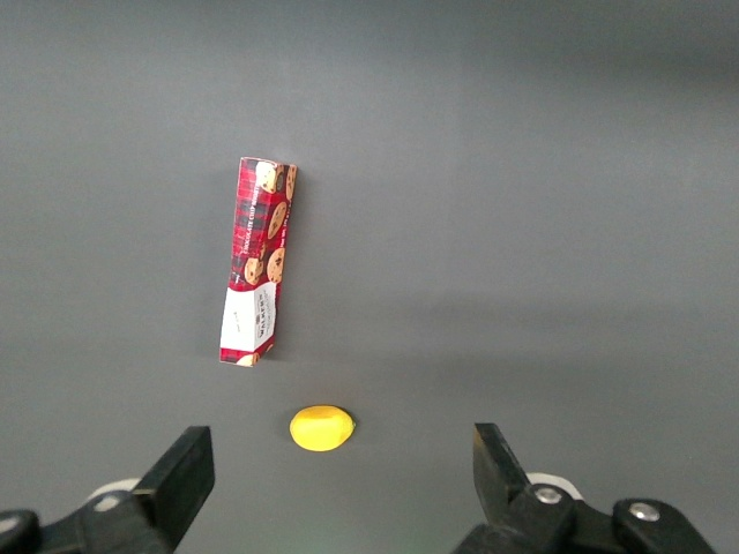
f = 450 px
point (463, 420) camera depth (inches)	24.6
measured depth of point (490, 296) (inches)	22.7
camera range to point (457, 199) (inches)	21.7
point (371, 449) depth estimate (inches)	24.3
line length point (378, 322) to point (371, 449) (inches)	7.2
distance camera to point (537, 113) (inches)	20.8
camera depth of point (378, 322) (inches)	22.9
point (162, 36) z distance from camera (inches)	19.9
